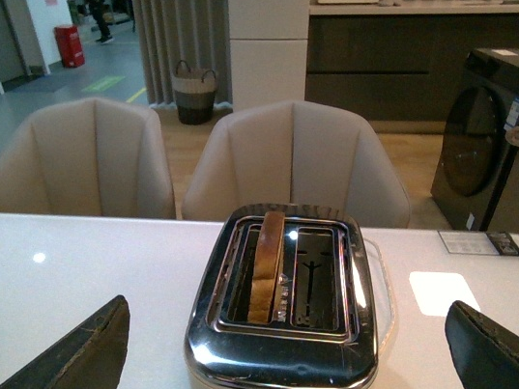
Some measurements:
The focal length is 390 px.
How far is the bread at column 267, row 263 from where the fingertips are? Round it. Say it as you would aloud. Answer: Twenty-four centimetres.
